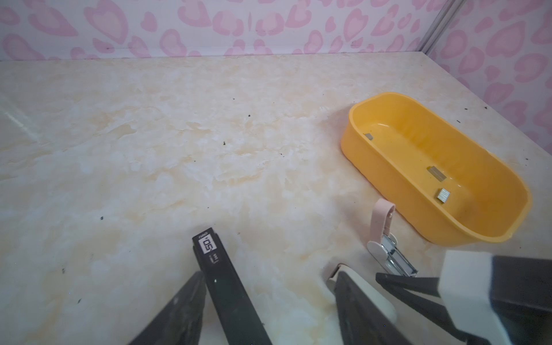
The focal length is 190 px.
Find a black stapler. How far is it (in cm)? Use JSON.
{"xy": [220, 284], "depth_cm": 18.1}
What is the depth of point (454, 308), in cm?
10.5
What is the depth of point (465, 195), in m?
0.321
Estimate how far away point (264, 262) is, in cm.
23.9
